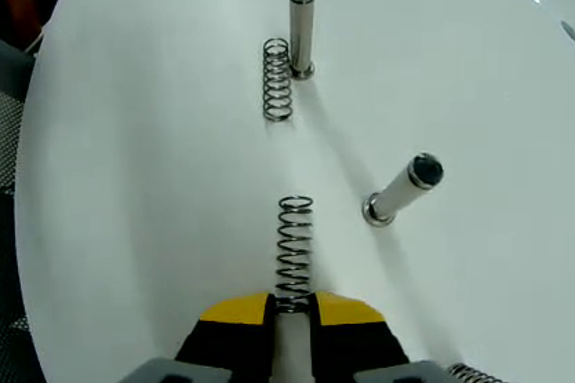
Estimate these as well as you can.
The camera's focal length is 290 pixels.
What width must the gripper clear to close on the spring near (x=295, y=216) in inches? -> 0.6 inches, roughly.
At what distance from the camera does the spring near (x=295, y=216) appear in inches? -> Roughly 5.3 inches.
